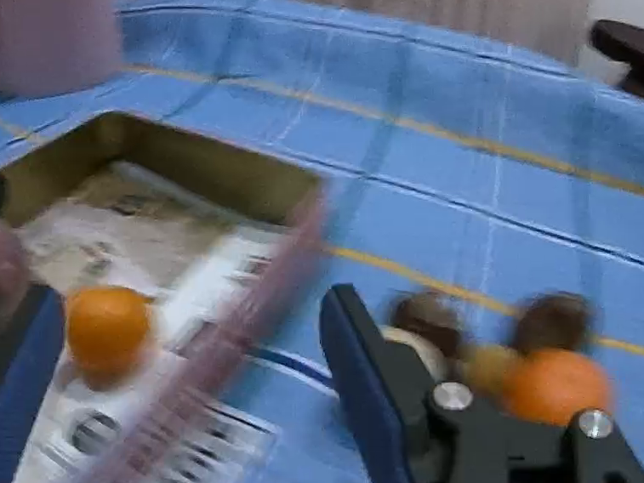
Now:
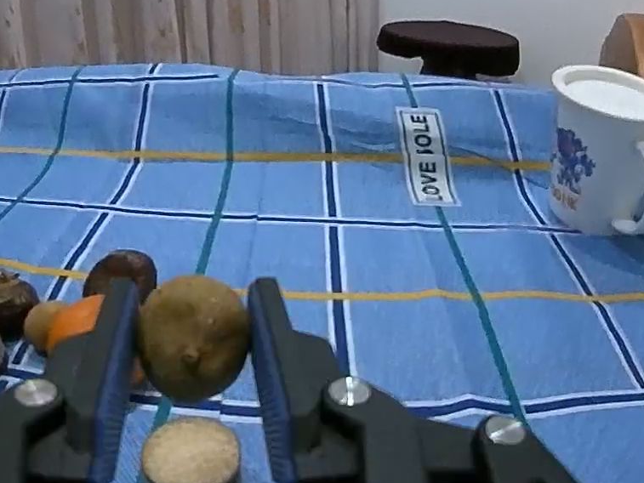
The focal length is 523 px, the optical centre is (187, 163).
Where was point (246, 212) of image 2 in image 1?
[607, 245]
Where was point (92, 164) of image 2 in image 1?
[441, 146]
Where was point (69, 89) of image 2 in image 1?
[404, 48]
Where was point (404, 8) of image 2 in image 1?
[614, 7]
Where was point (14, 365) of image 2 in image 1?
hidden
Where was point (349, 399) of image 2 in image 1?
on the gripper
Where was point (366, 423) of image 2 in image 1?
on the gripper
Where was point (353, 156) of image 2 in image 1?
out of view
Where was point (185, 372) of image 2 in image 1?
moved
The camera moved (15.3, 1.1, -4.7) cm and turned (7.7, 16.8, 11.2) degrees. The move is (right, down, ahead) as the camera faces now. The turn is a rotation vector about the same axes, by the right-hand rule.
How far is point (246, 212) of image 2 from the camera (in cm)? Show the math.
Match in image 1: (607, 245)
Lens distortion: too large to triangulate
Depth by eye ≈ 34.9 cm
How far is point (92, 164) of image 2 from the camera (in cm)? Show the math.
Match in image 1: (441, 146)
Lens distortion: too large to triangulate
Depth by eye ≈ 43.0 cm
